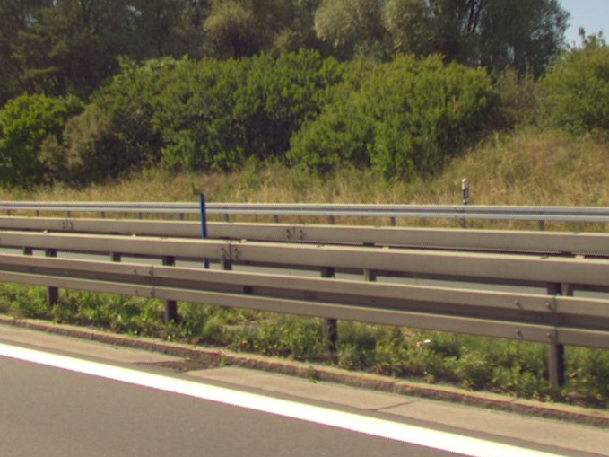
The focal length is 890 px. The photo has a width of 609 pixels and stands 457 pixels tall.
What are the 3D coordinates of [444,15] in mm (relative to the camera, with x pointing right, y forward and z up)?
(7055, 45176, 10510)

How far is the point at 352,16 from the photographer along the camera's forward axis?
1856 inches

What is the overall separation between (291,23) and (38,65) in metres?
19.9

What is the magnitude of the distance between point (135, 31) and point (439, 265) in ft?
158

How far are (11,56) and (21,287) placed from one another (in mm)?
46607

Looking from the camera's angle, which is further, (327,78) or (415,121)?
(327,78)

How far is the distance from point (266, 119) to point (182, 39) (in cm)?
2381

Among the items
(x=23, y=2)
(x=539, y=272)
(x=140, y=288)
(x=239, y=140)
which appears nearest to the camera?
(x=539, y=272)

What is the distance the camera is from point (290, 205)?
29.5m

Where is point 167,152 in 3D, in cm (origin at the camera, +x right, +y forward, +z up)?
(-601, 3874, 325)

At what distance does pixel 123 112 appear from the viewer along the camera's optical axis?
138ft

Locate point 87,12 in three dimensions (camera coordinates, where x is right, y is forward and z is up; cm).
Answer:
(-1296, 5224, 1250)

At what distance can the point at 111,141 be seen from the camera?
40035 millimetres

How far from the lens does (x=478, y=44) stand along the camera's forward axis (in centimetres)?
4513

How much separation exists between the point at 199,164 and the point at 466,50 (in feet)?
52.8

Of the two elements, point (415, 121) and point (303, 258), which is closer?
point (303, 258)

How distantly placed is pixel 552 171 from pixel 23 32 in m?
31.8

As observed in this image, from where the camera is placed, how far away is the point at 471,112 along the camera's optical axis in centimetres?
2971

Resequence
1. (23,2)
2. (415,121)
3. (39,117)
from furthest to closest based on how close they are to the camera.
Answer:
(23,2) > (39,117) > (415,121)

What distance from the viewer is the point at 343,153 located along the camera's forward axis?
103ft

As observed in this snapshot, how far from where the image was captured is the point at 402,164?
96.2ft

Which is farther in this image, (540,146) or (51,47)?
(51,47)

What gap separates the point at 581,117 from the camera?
2723 centimetres
